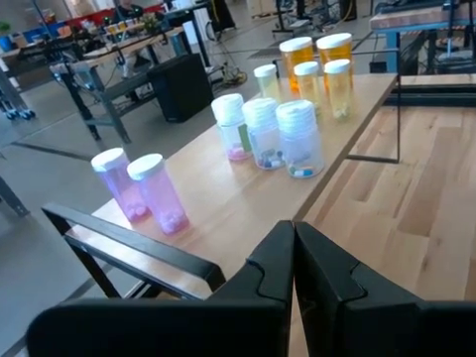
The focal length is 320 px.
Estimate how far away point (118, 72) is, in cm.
329.4
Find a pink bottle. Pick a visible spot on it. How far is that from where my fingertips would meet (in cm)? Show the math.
Where the fingertips would meet: at (298, 237), depth ≈ 11.0 cm
Pink bottle: at (146, 169), depth ≈ 23.0 cm
Forward = object depth − fingertip depth = 23.0 − 11.0 = 12.0 cm
Right of the fingertips ≈ -9.8 cm
Down from the fingertips ≈ -2.8 cm
Total distance = √(forward² + right² + down²) = √(12.0² + (-9.8)² + (-2.8)²) = 15.7 cm
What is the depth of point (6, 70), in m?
3.766
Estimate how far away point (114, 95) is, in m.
2.977
